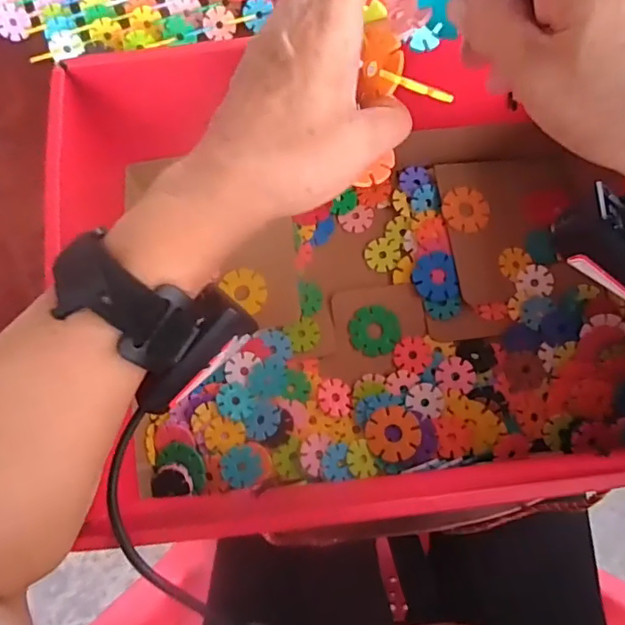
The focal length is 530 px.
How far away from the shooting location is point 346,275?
1.547 feet

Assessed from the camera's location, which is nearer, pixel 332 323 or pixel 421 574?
pixel 332 323

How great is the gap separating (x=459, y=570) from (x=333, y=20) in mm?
506

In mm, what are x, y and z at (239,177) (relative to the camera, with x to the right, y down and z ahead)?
(-30, -55, 215)

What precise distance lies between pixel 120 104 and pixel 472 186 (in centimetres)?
29.7

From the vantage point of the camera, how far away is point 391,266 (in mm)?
471

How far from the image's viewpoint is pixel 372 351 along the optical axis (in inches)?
17.88

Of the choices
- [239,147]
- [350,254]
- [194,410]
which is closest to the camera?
[239,147]

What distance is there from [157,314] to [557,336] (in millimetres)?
340

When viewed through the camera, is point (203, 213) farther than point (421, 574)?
No

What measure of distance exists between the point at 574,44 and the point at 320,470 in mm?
325

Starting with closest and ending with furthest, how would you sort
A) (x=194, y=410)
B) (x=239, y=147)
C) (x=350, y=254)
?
(x=239, y=147), (x=194, y=410), (x=350, y=254)

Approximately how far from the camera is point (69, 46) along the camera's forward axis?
514 millimetres

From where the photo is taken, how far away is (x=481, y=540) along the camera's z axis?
0.534 metres

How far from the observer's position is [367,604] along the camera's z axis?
0.521m

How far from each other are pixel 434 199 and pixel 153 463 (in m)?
0.325

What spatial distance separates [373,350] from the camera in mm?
454

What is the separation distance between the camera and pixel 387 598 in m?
0.524

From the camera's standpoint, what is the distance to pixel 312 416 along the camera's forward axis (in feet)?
1.422

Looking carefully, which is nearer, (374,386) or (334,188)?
(334,188)

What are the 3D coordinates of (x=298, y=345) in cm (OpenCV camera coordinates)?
(-1.2, 2.8, 44.9)

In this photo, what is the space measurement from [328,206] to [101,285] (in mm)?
302

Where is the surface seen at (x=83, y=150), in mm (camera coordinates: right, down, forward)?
(-141, -99, 328)
